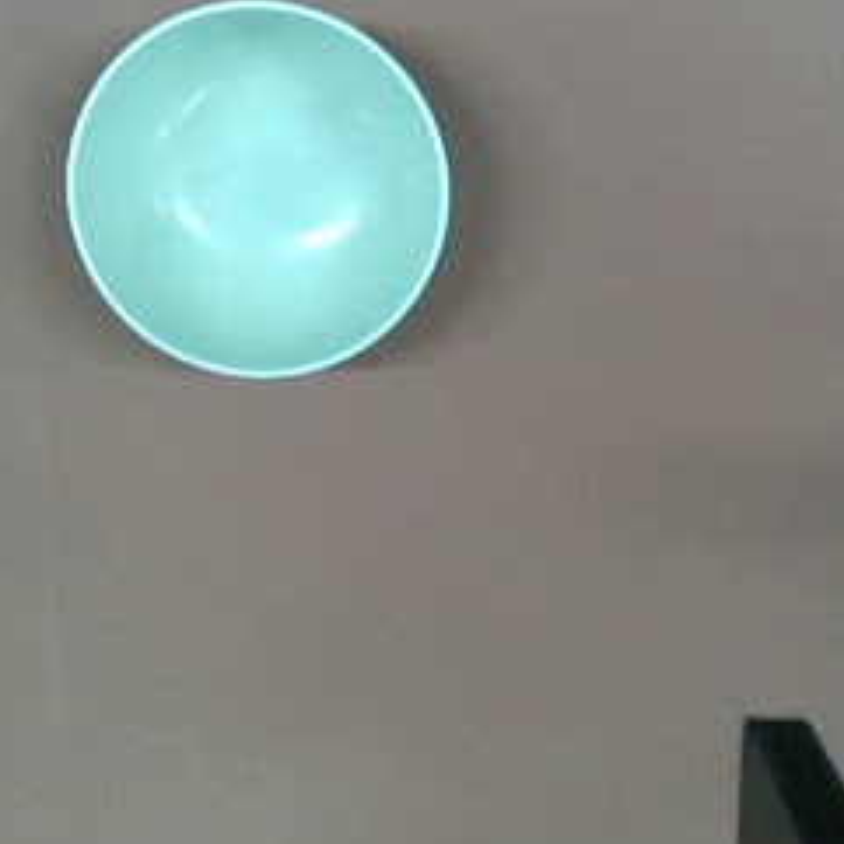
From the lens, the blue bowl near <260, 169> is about 53.0 cm away.
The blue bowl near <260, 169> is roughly 13.9 cm across.
